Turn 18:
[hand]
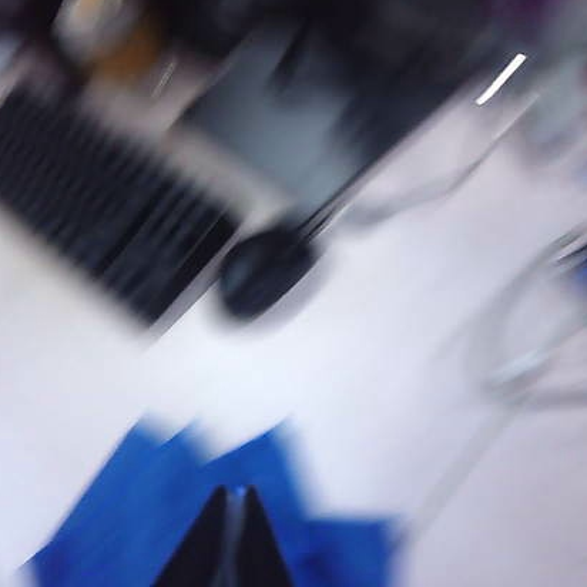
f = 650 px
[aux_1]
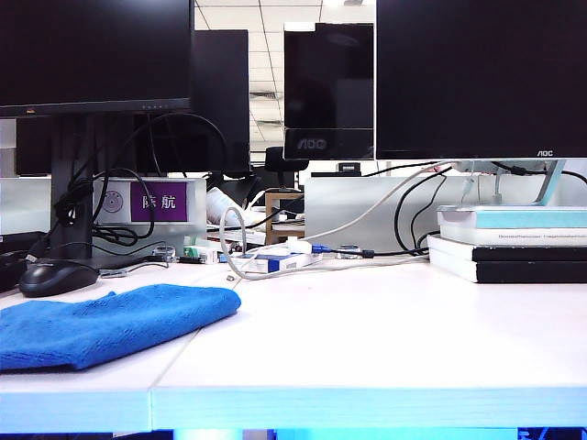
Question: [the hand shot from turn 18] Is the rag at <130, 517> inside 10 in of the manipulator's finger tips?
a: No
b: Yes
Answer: a

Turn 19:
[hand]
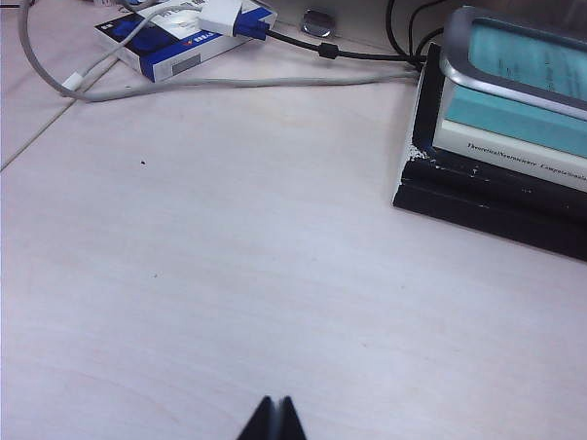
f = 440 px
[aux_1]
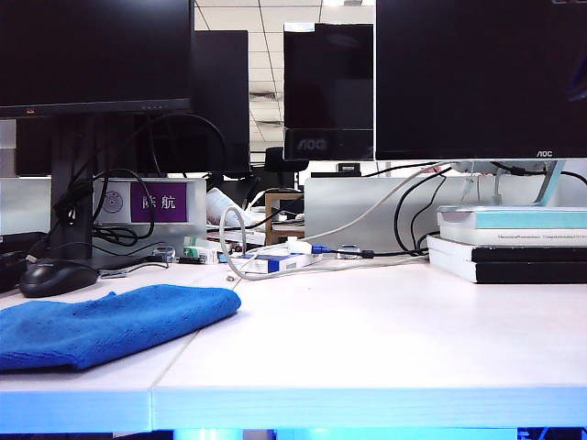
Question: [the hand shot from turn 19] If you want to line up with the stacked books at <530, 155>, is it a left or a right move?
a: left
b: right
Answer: b

